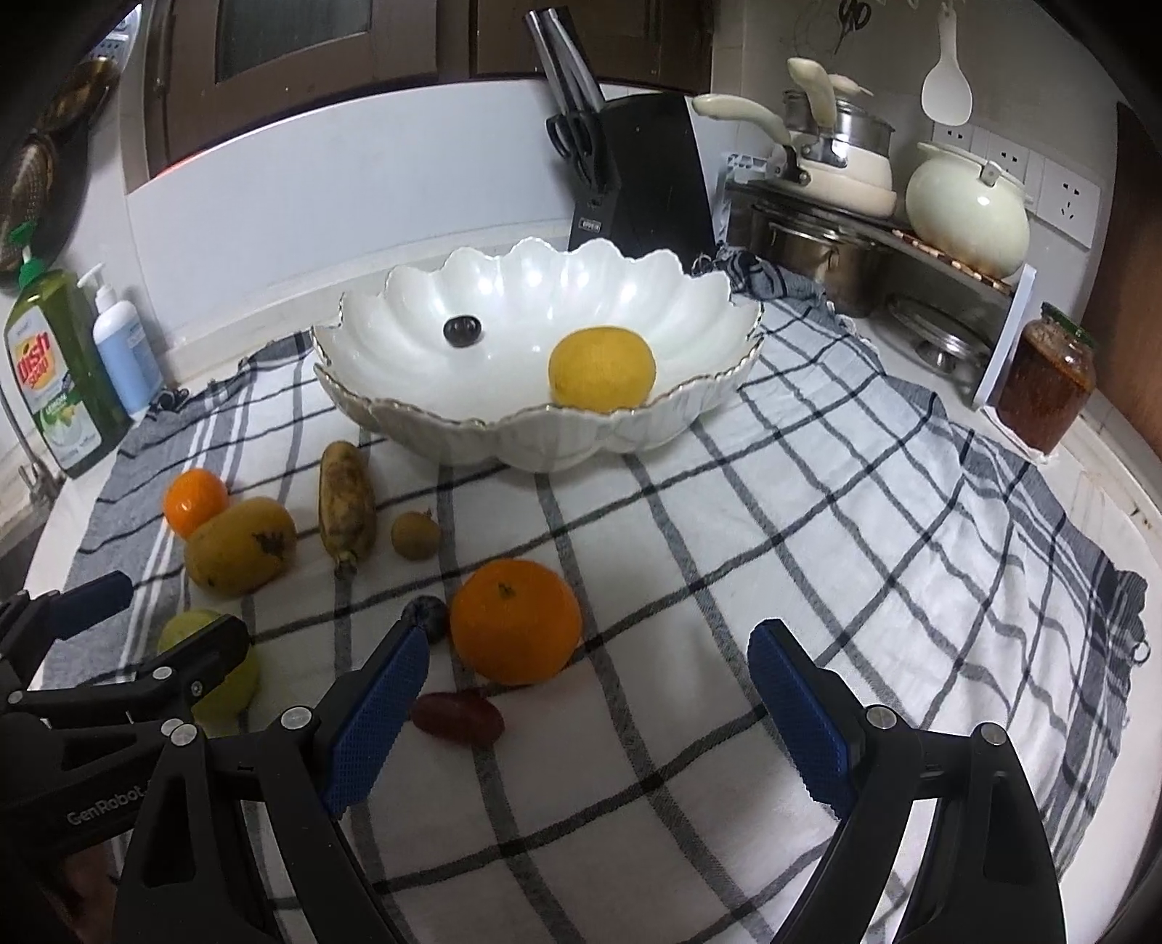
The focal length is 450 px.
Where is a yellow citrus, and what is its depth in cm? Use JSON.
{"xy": [602, 367], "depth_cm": 22.7}
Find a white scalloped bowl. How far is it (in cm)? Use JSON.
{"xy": [539, 428], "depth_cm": 16.8}
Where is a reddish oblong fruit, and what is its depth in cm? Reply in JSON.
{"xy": [459, 715], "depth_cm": 13.6}
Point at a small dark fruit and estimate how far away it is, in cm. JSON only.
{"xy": [462, 331], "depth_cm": 32.0}
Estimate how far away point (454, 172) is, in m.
0.379
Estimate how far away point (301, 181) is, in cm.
30.3
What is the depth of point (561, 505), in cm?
22.6
